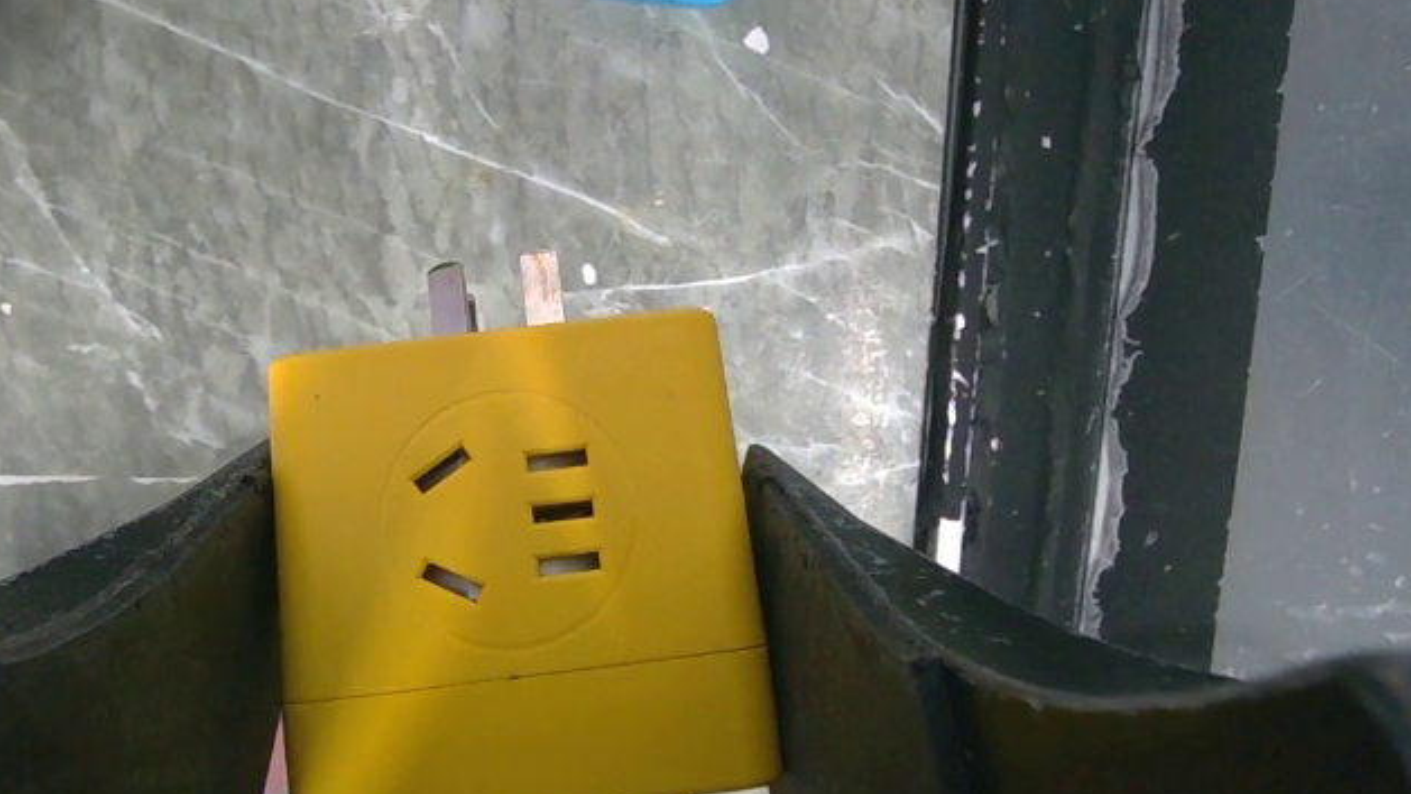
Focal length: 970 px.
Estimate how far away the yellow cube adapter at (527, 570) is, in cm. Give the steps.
True size ≈ 5.6 cm
Edge pixels: (281, 602), (749, 543)
Apparent size = √((749 − 281)² + (602 − 543)²) = 472 px
Distance = focal length × true size ÷ apparent size = 970 × 5.6 ÷ 472 = 11.5 cm
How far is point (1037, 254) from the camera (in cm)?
37.2
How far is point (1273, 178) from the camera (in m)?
0.363
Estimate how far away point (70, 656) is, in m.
0.074
